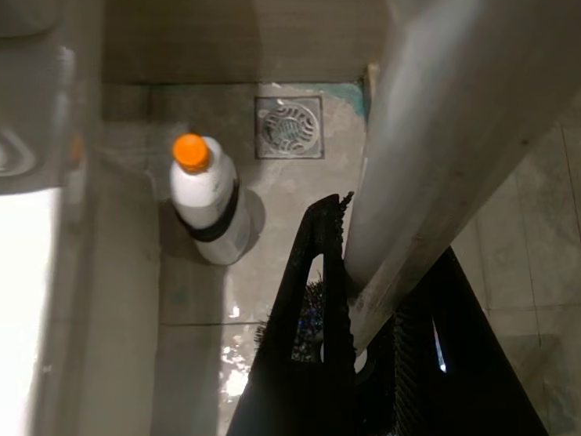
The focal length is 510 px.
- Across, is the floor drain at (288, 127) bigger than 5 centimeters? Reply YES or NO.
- YES
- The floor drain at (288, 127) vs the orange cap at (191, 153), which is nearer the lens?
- From the camera's viewpoint, the closer of the floor drain at (288, 127) and the orange cap at (191, 153) is the orange cap.
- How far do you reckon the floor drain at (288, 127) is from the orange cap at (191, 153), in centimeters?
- The estimated distance from the orange cap at (191, 153) to the floor drain at (288, 127) is 33.5 centimeters.
